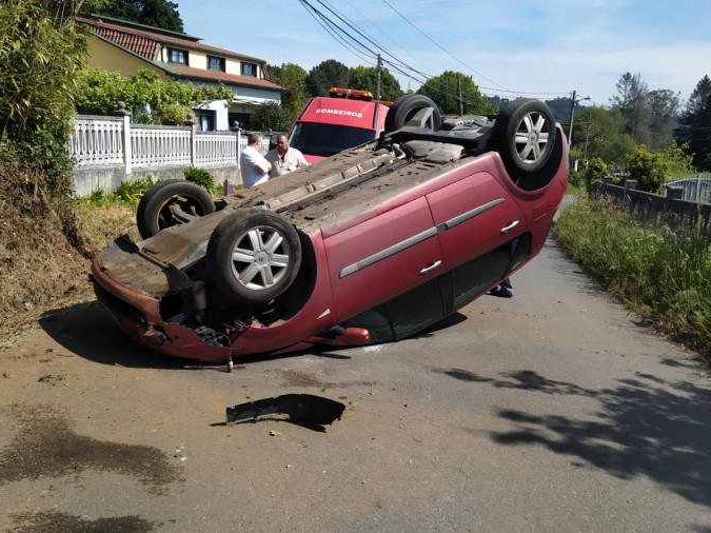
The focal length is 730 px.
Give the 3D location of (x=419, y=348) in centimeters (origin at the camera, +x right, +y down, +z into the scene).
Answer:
(63, 80, 711)

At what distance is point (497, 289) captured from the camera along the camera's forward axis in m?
9.49

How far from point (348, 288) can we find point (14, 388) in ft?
8.56

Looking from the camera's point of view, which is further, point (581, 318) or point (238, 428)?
point (581, 318)

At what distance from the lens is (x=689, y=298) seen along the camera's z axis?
8.15 m

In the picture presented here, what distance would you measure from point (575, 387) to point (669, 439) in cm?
111

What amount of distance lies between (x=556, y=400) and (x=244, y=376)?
254 cm

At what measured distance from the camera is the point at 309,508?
3.98 m

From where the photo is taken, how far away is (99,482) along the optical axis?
411 cm

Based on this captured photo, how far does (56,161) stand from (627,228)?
907cm

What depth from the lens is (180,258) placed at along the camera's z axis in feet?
19.6

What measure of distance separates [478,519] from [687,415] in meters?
2.57

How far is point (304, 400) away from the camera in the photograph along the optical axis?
16.9ft

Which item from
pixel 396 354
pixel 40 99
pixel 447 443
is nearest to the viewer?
pixel 447 443

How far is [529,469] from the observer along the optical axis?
459 centimetres

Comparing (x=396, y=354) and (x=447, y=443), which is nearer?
(x=447, y=443)

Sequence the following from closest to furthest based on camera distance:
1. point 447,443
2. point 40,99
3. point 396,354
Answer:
point 447,443 → point 396,354 → point 40,99

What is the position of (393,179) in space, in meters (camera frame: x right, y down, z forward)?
(0.35, -0.81, 6.75)

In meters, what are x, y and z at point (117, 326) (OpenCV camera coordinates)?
(-2.07, 0.52, 6.43)

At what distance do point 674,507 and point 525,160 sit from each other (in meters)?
3.88

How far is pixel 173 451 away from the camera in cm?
458

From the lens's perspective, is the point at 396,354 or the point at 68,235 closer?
the point at 396,354

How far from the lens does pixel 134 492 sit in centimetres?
404
